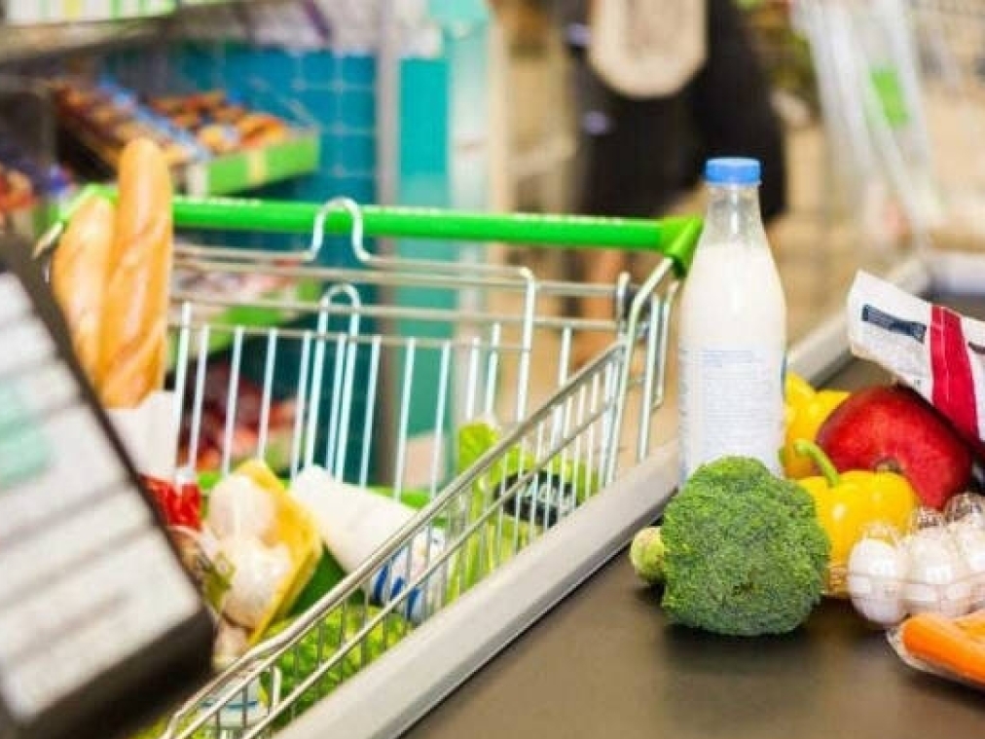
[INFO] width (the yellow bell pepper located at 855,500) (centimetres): 8
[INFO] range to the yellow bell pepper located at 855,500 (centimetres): 231
